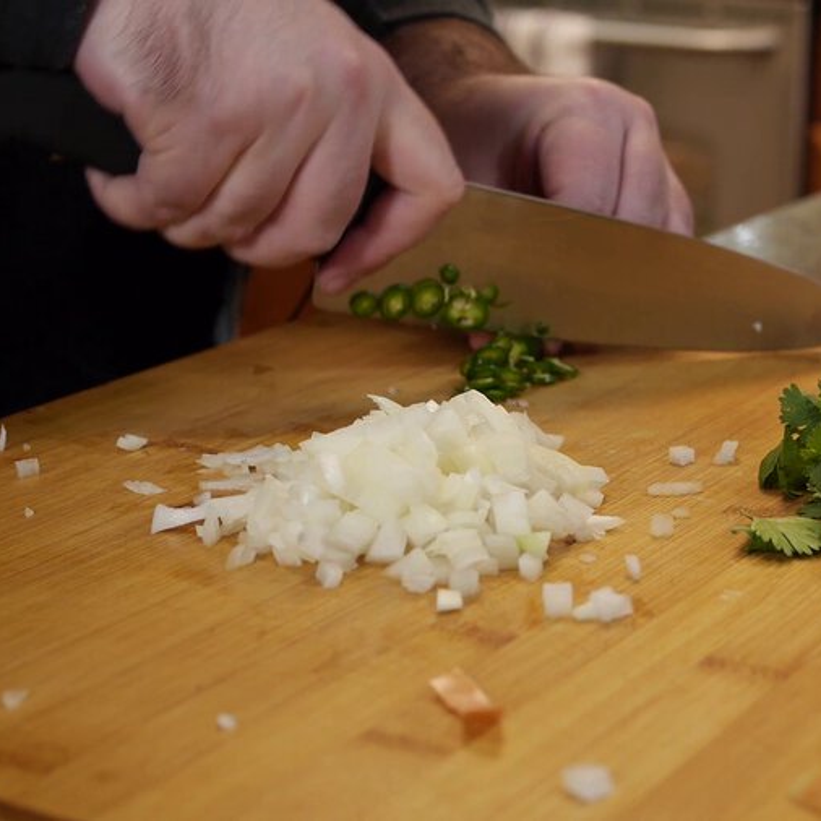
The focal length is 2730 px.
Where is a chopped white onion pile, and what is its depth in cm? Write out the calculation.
Location: (406, 498)
Endpoints: (153, 515), (601, 489)
Span in the image = √((601 − 153)² + (515 − 489)²) = 449 px
Actual span ≈ 13.3 cm
Depth = focal length × actual span ÷ span in the image = 2730 × 13.3 ÷ 449 = 80.9 cm
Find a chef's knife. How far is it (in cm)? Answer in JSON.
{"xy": [494, 247], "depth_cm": 98.6}
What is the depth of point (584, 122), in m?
1.032
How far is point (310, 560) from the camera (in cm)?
80.2
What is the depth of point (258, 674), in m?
0.738
